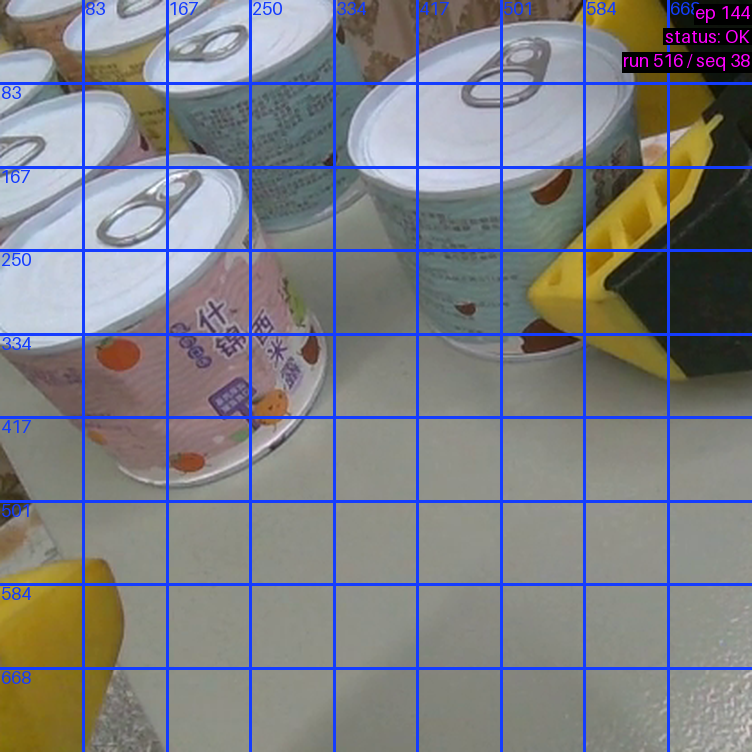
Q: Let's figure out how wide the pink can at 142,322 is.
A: 2.6 inches
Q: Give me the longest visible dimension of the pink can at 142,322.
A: 3.7 inches
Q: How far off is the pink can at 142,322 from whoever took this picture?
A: 6.3 inches
